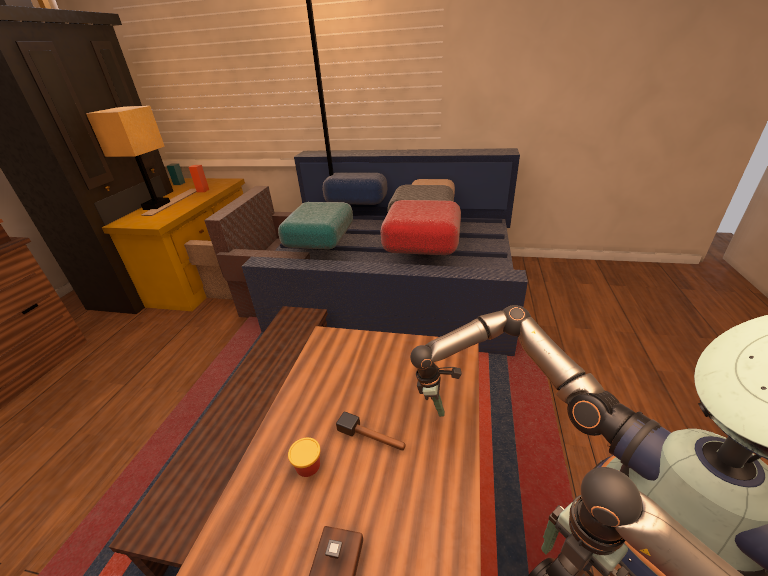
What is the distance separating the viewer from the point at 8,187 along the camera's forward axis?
10.056ft

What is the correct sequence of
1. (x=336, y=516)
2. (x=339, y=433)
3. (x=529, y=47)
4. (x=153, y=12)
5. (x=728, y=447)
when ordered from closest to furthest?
1. (x=728, y=447)
2. (x=336, y=516)
3. (x=339, y=433)
4. (x=529, y=47)
5. (x=153, y=12)

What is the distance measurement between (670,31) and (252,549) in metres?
3.735

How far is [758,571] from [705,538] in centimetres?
10.5

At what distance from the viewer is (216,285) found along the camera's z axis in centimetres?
325.4

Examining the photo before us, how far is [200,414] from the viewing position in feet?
7.354

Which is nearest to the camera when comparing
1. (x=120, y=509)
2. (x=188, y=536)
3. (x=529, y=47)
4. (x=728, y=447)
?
(x=728, y=447)

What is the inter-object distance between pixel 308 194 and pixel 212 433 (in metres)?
2.222

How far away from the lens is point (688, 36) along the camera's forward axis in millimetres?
2587

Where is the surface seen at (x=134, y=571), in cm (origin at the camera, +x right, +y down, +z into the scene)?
(-104.1, 118.3, 156.3)

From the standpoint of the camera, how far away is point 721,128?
2.830 metres

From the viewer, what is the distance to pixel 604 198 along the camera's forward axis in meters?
3.264

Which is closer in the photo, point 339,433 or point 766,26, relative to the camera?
point 339,433

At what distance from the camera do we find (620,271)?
3338mm

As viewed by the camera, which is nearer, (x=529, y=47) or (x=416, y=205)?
(x=416, y=205)

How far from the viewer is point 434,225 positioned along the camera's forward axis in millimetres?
2190

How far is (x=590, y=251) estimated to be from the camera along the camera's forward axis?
3.511m

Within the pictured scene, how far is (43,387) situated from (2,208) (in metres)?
1.618

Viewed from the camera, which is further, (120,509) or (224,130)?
(224,130)

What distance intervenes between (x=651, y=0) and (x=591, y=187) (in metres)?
1.285

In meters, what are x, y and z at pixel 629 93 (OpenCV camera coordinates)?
(1.852, -1.467, 2.826)

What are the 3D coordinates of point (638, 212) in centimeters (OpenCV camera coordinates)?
(222.2, -65.9, 327.0)

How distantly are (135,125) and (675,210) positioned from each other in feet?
14.368
